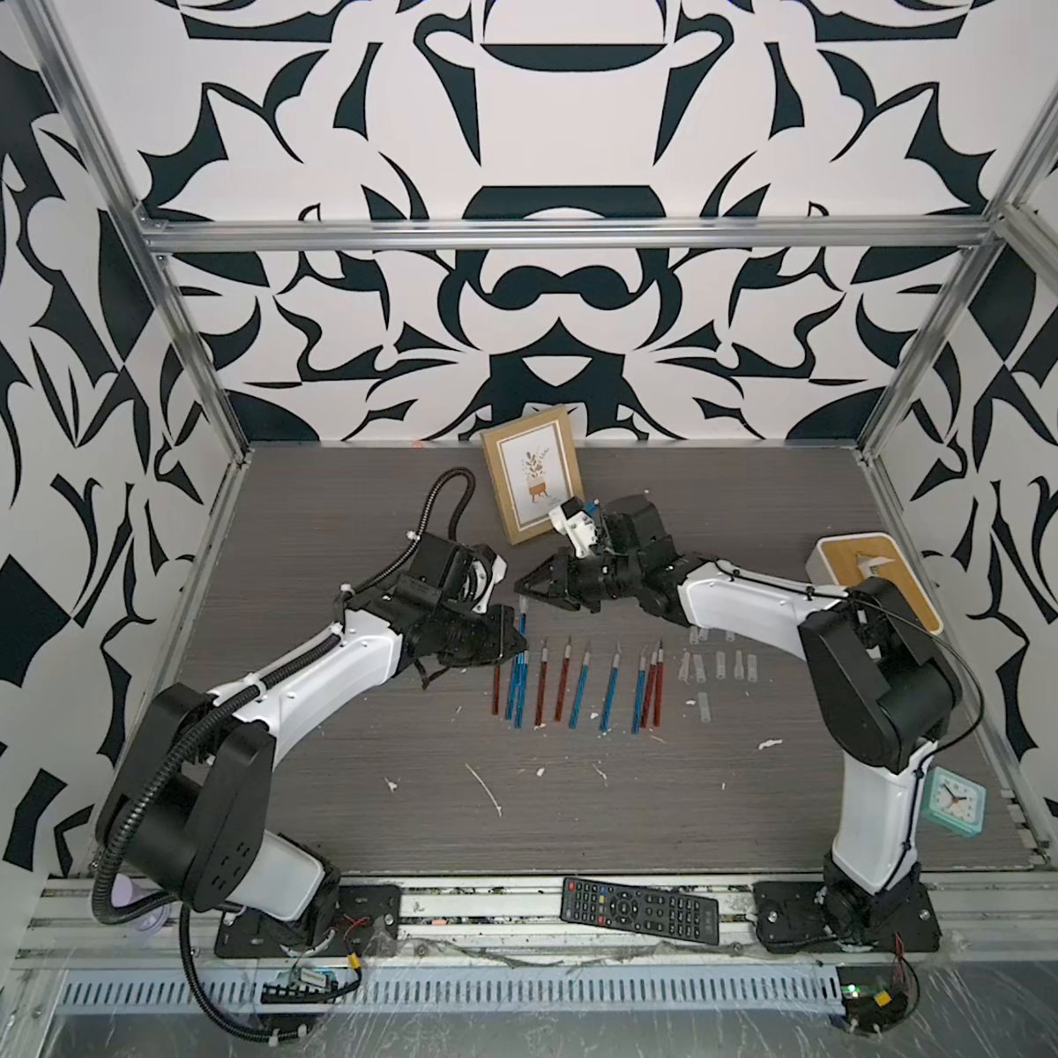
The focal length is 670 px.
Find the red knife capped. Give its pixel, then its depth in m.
(559, 703), 0.922 m
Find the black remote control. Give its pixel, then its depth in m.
(592, 901), 0.761 m
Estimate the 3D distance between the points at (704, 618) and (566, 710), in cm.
30.5
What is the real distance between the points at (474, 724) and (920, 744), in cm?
53.9
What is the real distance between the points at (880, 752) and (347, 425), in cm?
101.1
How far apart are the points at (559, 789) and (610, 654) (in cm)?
20.2
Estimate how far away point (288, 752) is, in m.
0.51
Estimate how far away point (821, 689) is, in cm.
54.9
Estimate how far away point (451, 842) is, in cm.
81.2
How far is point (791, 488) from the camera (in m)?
1.21
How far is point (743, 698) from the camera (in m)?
0.93
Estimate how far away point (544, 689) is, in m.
0.93
